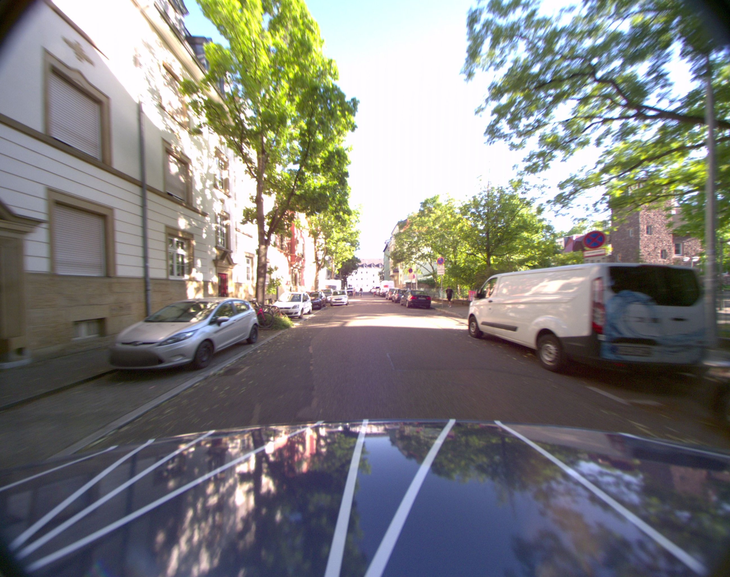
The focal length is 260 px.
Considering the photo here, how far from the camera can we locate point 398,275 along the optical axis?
179 ft

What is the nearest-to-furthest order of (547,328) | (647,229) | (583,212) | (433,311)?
(547,328) < (583,212) < (433,311) < (647,229)

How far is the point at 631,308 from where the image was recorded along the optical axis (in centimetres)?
378

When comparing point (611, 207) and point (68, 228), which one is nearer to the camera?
point (68, 228)

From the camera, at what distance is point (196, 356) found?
5.24m

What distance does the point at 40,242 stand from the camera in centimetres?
568

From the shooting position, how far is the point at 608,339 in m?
3.80

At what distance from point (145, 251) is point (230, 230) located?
6036 mm

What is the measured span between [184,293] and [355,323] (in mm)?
7089

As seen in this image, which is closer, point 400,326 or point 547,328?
point 547,328

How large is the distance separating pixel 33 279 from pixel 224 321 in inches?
150

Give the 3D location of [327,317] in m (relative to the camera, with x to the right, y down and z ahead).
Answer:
(-2.32, 1.55, 15.47)

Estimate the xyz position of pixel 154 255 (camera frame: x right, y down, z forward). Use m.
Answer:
(-7.28, -1.24, 8.81)

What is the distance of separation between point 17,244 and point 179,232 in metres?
5.06

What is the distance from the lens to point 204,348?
5.62 m

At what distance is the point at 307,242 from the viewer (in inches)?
1360

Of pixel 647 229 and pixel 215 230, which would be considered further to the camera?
pixel 647 229

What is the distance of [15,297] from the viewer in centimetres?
521

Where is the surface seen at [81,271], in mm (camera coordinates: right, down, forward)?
(-7416, -509, 6681)

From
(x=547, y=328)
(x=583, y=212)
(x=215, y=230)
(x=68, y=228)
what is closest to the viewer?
(x=547, y=328)

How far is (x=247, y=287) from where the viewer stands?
15806 millimetres

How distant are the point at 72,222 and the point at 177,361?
5200 millimetres

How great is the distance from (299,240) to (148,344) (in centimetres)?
2375
